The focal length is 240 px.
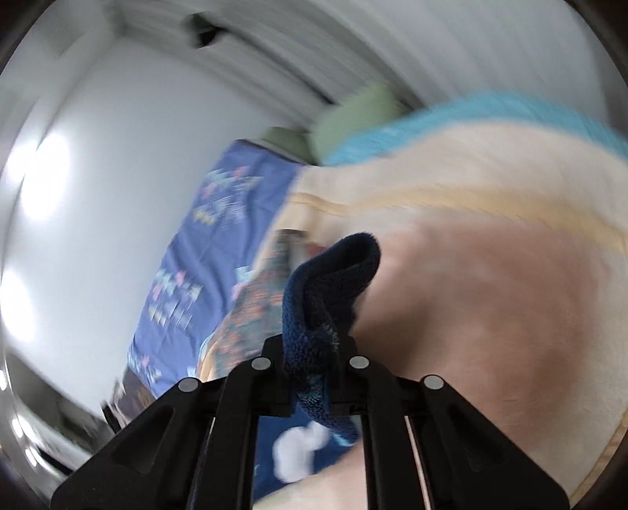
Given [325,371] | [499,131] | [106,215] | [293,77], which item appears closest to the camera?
[325,371]

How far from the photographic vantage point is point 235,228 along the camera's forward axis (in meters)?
1.084

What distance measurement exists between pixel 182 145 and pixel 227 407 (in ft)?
4.812

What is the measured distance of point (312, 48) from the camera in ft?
2.190

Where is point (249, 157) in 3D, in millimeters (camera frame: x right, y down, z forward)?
(-302, -491, 1112)

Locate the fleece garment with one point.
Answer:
[334, 283]

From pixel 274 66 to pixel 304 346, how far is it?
119.9cm

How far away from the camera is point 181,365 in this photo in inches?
40.41

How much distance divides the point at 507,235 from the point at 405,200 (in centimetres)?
14.1

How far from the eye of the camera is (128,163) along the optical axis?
41.09 inches

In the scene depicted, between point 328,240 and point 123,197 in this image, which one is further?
point 123,197

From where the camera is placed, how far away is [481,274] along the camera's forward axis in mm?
150

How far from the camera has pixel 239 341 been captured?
0.995ft

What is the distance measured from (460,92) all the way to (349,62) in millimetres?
404

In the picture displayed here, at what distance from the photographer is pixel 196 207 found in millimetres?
1113

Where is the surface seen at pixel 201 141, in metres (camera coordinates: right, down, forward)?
(-0.626, -0.659, 1.181)

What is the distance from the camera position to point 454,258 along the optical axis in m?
0.176
